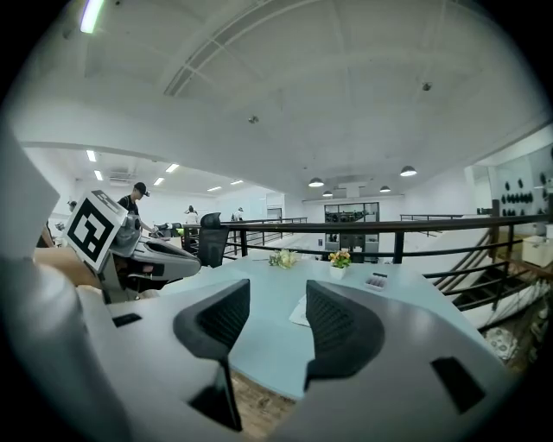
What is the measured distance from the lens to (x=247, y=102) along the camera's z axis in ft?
7.147

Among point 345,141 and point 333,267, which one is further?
point 345,141

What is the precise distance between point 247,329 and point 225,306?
0.359m

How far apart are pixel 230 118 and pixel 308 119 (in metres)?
1.884

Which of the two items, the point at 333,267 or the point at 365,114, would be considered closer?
the point at 333,267

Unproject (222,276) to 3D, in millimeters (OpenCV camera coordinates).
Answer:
(-305, 322, 661)

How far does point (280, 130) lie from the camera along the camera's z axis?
3113 mm

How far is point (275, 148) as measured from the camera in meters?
3.898

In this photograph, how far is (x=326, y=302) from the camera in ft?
0.224

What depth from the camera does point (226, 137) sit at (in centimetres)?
270.5

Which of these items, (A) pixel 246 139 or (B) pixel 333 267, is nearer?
(B) pixel 333 267

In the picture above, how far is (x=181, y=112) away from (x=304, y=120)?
107.89 inches

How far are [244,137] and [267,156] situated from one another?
1065mm

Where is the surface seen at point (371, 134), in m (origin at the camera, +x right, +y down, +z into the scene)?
(2.692, -2.434, 2.879)

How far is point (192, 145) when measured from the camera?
218.9 centimetres

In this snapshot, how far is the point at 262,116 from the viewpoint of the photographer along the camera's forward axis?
259.2cm

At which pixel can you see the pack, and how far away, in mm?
[300, 313], 339 mm

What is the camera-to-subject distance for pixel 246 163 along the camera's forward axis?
11.520ft
